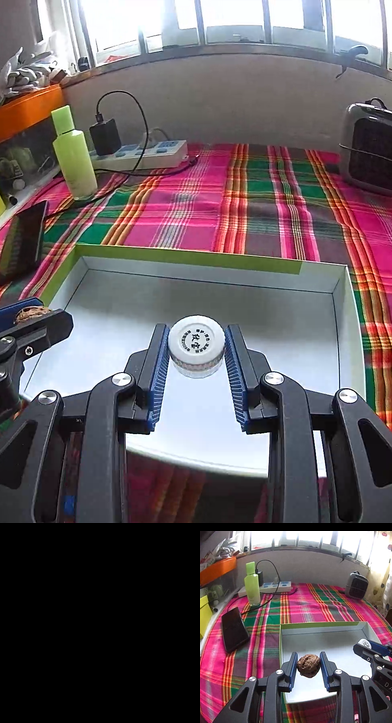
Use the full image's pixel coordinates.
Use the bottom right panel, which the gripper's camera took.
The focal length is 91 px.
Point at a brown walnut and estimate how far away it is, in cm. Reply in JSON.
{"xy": [309, 665], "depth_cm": 9.4}
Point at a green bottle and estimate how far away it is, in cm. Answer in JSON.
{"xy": [252, 586], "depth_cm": 22.1}
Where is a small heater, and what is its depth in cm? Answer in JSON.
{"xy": [357, 586], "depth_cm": 35.6}
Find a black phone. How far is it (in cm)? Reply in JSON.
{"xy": [233, 628], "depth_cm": 18.3}
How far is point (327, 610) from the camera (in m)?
0.298
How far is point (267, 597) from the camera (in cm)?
31.3
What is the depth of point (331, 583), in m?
0.556
